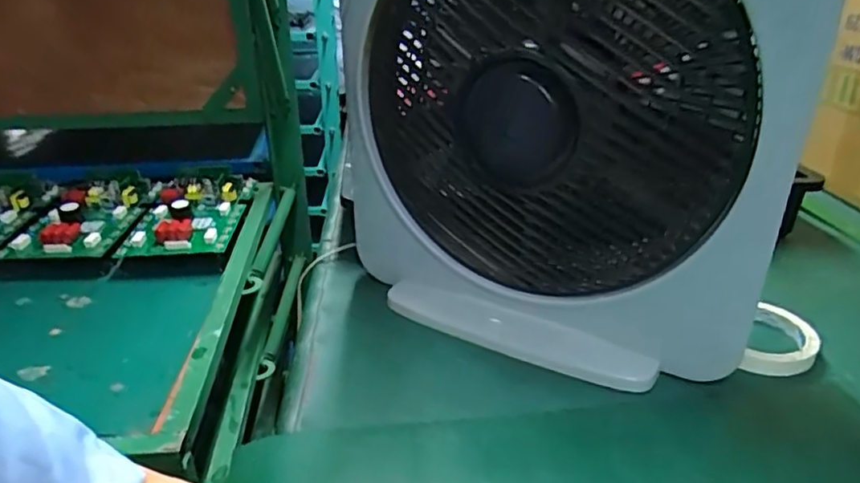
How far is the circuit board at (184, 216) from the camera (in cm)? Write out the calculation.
Opposite edges: (113, 255), (255, 180)
True size: about 20.2 cm
Size in the image = sqrt((255 - 113)^2 + (255 - 180)^2) = 161 px
Focal length: about 600 px
Depth = focal length * true size / size in the image = 600 * 20.2 / 161 = 75.3 cm
